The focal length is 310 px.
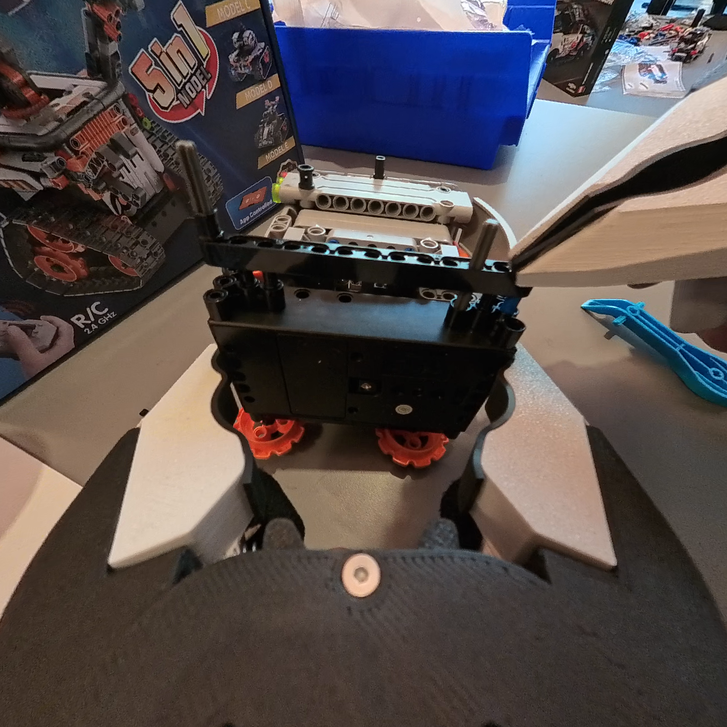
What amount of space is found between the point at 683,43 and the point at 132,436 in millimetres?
2264

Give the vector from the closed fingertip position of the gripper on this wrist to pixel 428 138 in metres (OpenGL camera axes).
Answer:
(0.067, 0.216, -0.163)

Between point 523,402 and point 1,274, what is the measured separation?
0.920 ft

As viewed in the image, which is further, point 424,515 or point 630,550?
point 424,515

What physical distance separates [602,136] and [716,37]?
6.663 feet

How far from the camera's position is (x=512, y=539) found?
62 mm

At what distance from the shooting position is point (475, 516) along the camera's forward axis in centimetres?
7.2

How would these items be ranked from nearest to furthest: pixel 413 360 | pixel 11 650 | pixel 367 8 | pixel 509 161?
pixel 11 650
pixel 413 360
pixel 367 8
pixel 509 161

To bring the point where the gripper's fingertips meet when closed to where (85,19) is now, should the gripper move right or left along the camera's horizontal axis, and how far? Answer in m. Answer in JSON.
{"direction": "left", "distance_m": 0.143}

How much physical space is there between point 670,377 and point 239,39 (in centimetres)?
36.2

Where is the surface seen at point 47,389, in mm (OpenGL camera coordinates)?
(-221, -18, -213)

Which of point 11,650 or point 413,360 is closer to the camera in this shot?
point 11,650

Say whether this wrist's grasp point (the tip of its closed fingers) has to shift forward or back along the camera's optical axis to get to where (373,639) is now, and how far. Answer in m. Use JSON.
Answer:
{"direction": "back", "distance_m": 0.109}

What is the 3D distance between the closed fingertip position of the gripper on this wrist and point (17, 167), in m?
0.206

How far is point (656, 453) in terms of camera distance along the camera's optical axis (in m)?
0.167

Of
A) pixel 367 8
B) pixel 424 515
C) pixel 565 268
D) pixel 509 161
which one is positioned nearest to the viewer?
pixel 565 268

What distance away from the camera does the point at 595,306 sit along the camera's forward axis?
0.690 ft

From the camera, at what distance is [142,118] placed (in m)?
0.192

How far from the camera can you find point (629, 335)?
20.6 cm

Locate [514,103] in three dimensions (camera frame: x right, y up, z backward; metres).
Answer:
(0.131, 0.225, -0.264)

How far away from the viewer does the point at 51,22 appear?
0.149m

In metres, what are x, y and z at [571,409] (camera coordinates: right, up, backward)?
(0.060, -0.013, -0.087)

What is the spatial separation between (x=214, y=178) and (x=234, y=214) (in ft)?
0.107

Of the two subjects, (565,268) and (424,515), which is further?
(424,515)

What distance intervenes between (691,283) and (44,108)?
29.3 cm

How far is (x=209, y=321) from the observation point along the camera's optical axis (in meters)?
0.102

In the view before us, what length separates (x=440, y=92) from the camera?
0.277 m
